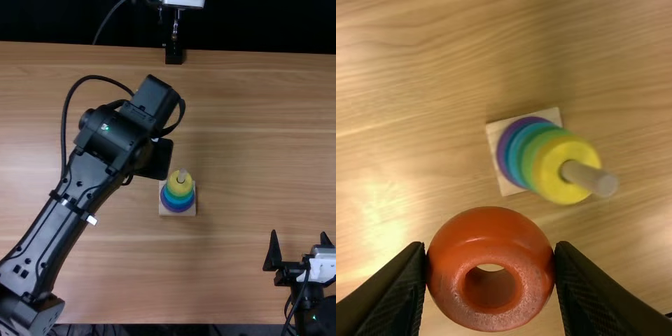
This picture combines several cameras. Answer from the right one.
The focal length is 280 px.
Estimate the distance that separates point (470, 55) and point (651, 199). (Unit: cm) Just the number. 29.0
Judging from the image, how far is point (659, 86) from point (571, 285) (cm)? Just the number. 34.9
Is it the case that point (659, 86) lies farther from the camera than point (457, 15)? Yep.
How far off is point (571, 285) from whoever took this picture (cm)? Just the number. 6.6
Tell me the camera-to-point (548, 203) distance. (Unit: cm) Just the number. 34.2
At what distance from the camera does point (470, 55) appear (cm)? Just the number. 29.9
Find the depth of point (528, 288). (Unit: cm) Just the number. 8.3
